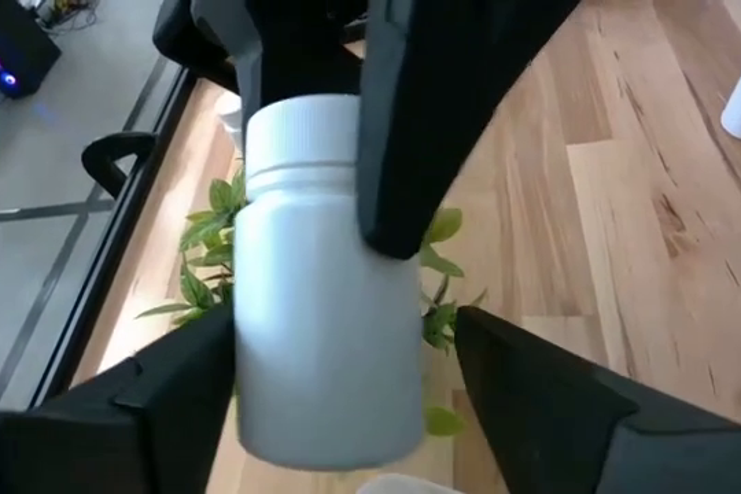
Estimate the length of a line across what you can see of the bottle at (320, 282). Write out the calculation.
Actual size ≈ 3.8 cm
Opposite edges: (234, 286), (418, 279)
Size in pixels = √((418 − 234)² + (286 − 279)²) = 184 px
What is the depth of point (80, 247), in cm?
194.9
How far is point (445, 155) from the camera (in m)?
0.08
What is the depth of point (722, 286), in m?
0.26
